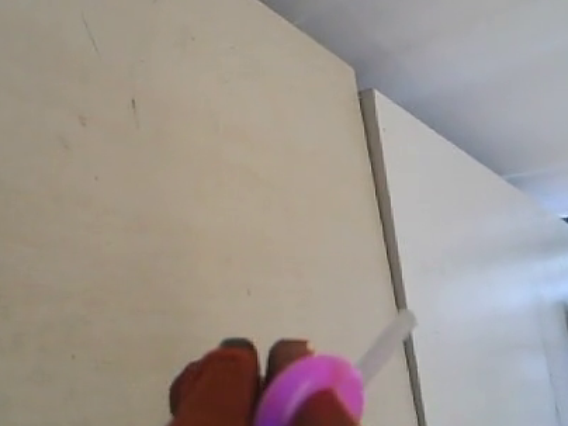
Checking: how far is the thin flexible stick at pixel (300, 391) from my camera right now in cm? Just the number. 9.6
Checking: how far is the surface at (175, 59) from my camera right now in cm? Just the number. 57.8
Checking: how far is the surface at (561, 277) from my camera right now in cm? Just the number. 171.0
